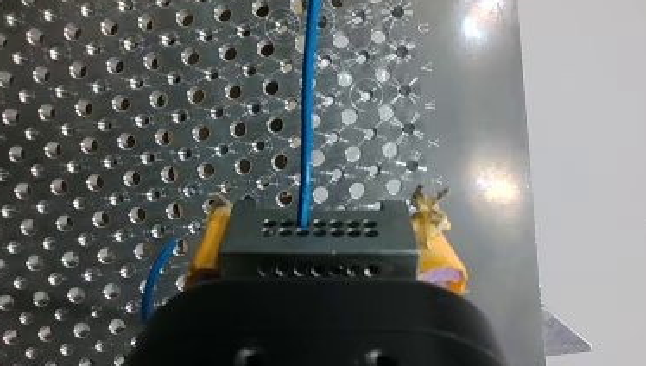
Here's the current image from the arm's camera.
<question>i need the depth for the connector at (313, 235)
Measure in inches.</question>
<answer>4.2 inches</answer>
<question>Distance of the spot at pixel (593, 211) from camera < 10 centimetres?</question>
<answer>No</answer>
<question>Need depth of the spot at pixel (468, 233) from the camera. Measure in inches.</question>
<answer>11.5 inches</answer>
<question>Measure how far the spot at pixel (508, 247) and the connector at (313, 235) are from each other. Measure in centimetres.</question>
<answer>21.6 centimetres</answer>
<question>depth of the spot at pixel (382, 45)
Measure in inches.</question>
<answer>11.3 inches</answer>
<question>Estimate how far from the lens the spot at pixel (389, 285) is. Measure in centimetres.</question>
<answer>8.6 centimetres</answer>
